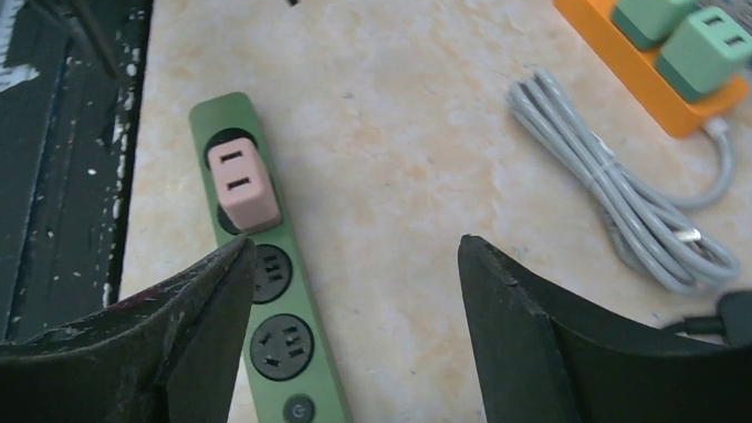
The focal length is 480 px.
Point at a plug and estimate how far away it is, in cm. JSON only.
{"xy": [237, 167], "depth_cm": 26.4}
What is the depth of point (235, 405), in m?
0.284
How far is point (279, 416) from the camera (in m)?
0.253
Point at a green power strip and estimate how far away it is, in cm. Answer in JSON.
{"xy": [302, 411], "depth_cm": 25.3}
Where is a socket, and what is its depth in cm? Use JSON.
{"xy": [283, 339], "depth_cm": 26.8}
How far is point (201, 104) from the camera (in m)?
0.343
